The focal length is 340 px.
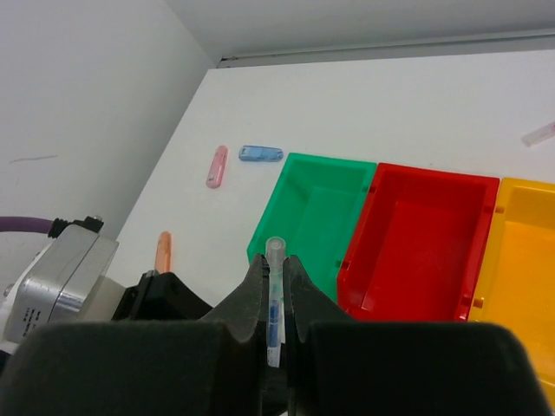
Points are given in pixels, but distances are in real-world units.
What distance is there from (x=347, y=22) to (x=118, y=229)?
64.0 cm

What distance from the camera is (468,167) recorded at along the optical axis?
41.3 centimetres

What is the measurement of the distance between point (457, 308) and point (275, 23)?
24.63 inches

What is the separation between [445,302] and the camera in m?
0.361

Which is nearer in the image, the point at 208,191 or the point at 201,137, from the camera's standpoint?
the point at 208,191

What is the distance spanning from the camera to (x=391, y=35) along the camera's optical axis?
1.945 feet

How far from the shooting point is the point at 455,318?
0.288 meters

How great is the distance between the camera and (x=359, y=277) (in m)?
0.372

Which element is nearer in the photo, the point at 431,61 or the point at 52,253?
the point at 52,253

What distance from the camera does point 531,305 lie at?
326 mm

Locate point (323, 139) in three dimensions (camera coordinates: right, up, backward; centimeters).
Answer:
(6.6, 11.2, -53.5)

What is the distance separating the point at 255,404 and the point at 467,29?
0.631 meters

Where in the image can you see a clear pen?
[276,252]

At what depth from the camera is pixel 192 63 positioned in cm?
84.0

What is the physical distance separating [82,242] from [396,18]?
598 mm

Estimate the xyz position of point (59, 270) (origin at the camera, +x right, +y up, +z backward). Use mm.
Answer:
(-88, -24, -133)

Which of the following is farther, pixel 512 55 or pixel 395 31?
pixel 395 31

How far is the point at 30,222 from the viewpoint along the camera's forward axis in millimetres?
153
